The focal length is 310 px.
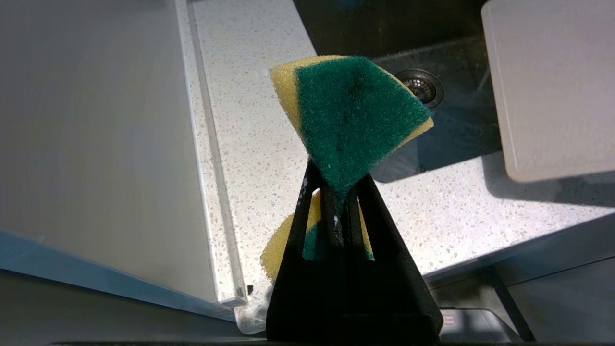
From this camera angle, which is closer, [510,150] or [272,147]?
[510,150]

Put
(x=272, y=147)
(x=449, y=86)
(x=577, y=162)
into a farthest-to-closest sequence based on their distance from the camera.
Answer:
1. (x=449, y=86)
2. (x=272, y=147)
3. (x=577, y=162)

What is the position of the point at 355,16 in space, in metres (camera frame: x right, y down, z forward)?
(0.095, -0.325, 0.627)

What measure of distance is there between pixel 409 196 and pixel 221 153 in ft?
0.713

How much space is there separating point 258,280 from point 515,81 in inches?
12.51

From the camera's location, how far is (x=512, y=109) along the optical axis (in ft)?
0.998

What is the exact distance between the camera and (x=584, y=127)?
0.265 metres

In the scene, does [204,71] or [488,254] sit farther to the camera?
[204,71]

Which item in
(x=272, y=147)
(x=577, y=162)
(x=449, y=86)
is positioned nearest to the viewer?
(x=577, y=162)

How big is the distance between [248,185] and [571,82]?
12.75 inches

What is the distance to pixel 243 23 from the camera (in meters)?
0.487

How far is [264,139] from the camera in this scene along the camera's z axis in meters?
0.376

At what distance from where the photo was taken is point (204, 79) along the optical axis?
1.408 ft

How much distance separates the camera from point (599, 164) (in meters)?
0.252

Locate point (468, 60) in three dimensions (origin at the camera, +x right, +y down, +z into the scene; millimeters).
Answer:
(376, -275, 727)

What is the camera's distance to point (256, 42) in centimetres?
46.7

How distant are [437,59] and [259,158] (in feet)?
1.885

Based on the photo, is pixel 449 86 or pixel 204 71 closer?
pixel 204 71

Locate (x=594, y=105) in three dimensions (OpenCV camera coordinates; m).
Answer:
(0.244, -0.061, 0.264)

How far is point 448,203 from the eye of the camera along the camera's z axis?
1.053 feet

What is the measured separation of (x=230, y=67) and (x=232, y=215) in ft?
0.749

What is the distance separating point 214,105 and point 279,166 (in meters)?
0.131

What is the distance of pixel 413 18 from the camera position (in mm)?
664
